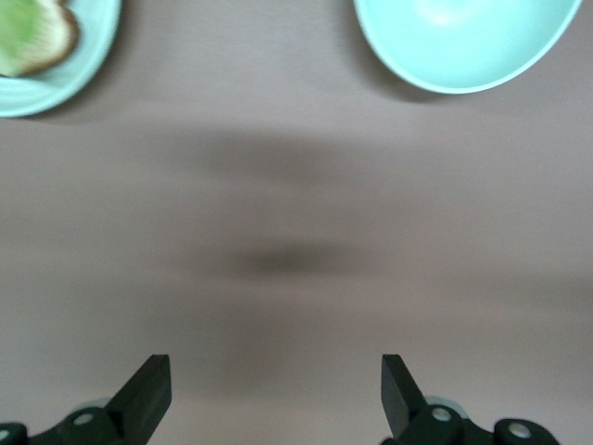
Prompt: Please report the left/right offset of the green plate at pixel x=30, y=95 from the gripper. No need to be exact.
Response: Left: 7 inches

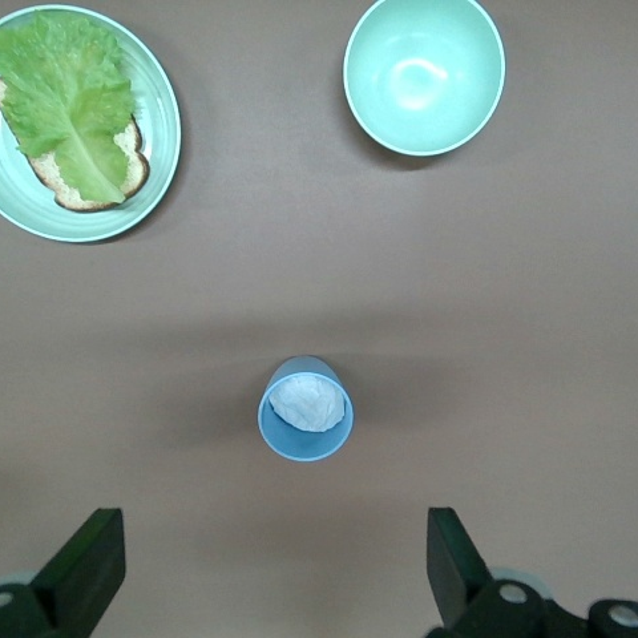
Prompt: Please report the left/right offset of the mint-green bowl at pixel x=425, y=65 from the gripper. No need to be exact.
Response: Right: 5 inches

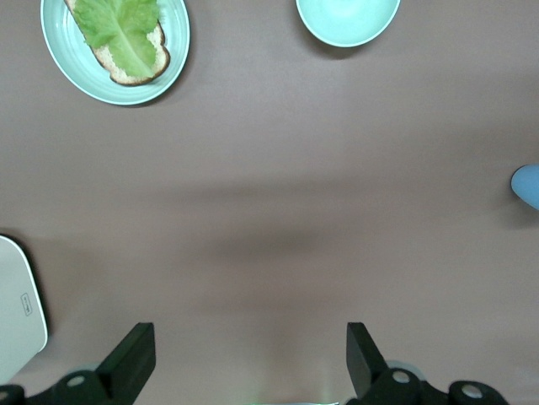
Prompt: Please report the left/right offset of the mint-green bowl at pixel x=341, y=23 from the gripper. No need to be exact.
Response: Right: 4 inches

